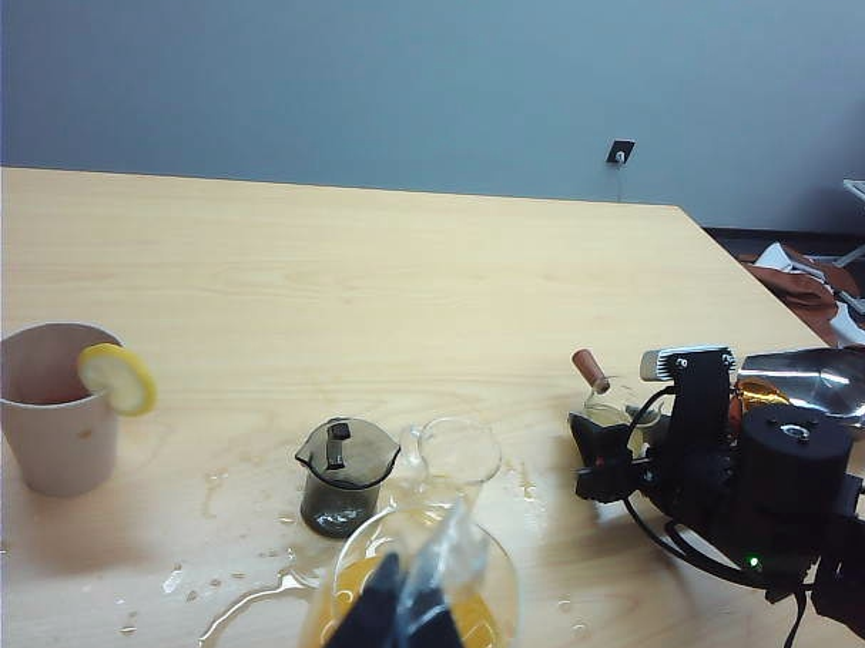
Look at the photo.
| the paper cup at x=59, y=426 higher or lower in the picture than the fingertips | higher |
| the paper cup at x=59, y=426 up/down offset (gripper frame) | 15.1 centimeters down |
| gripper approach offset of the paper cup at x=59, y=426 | 22.6 centimeters |
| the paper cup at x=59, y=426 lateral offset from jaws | 22.4 centimeters left |
